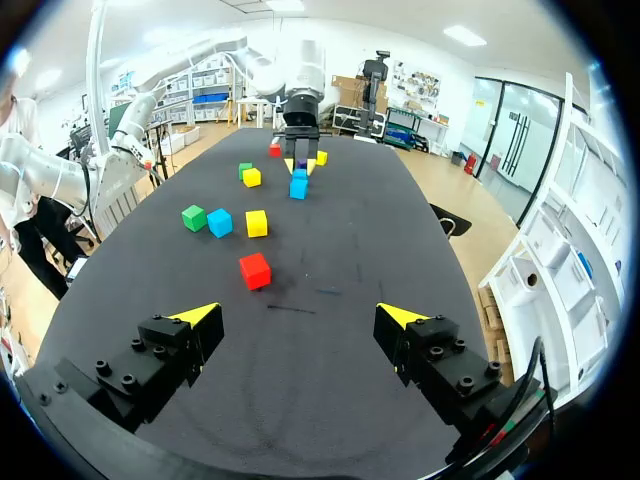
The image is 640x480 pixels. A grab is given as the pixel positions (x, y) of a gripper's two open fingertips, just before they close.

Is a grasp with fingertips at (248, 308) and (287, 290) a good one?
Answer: No

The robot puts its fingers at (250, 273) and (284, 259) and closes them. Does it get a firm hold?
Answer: No

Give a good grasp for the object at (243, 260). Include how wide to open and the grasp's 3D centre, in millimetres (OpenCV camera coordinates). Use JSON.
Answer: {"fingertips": [[237, 283], [273, 269]], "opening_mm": 52, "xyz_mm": [-65, 56, 264]}

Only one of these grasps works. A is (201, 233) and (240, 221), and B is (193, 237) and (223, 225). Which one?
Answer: A

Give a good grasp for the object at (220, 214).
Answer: [[203, 237], [237, 218]]

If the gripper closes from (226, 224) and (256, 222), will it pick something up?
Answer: No

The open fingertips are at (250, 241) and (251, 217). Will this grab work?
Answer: Yes

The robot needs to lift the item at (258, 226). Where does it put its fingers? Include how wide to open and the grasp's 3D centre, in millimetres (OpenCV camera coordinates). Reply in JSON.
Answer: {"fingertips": [[241, 229], [272, 227]], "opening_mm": 51, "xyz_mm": [-79, -7, 334]}

